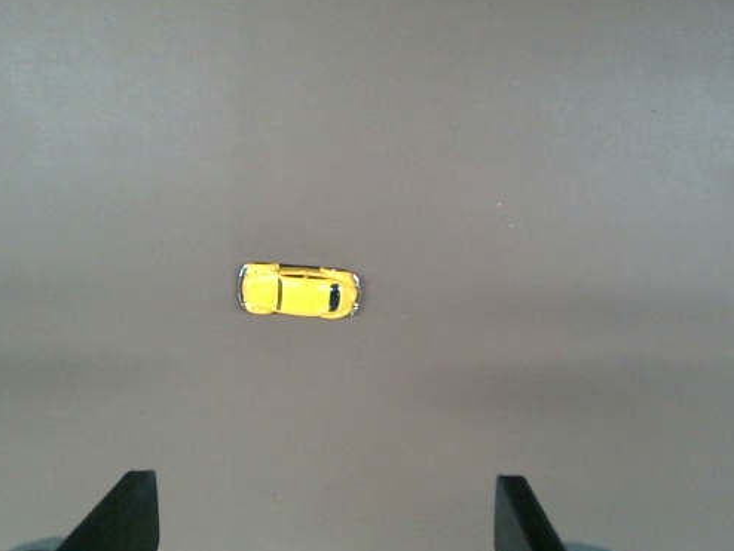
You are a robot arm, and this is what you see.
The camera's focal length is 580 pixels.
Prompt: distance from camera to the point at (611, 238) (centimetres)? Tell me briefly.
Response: The point at (611, 238) is at a depth of 54.4 cm.

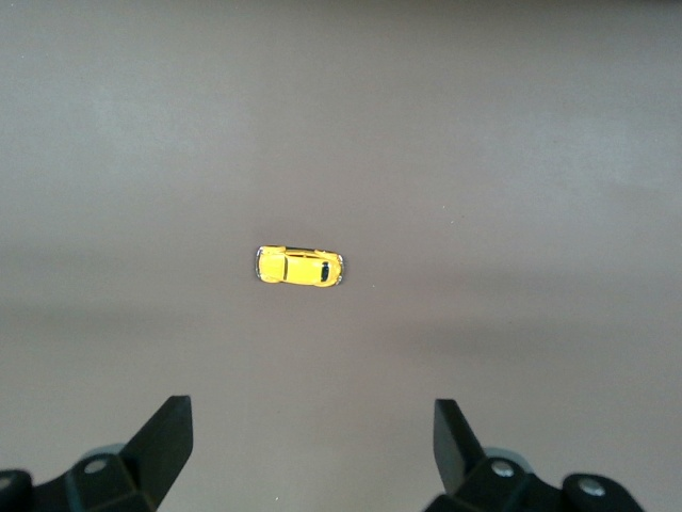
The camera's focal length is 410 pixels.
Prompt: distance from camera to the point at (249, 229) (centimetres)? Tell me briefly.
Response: The point at (249, 229) is at a depth of 54.0 cm.

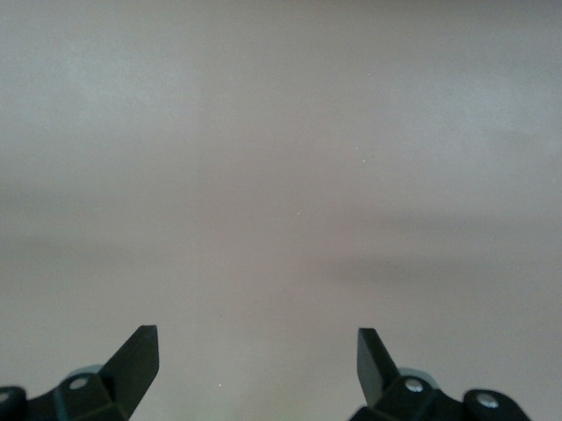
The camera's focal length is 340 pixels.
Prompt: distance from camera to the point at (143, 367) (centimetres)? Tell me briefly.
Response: The point at (143, 367) is at a depth of 13.6 cm.

